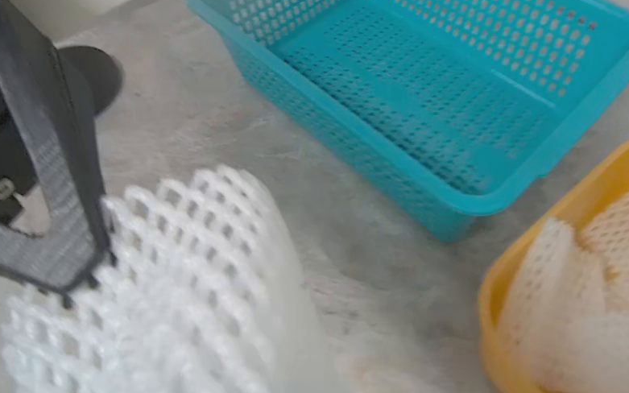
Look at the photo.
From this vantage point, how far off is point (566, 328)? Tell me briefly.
About 38 cm from the camera.
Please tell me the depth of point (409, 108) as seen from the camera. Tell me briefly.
54 cm, roughly.
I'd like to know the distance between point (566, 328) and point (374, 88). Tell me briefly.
Just about 28 cm.
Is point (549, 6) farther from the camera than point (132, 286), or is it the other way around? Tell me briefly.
That's point (549, 6).
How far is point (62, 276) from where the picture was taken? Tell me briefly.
It's 13 cm away.
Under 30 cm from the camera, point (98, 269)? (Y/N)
Y
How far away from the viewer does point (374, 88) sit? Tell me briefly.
About 56 cm from the camera.
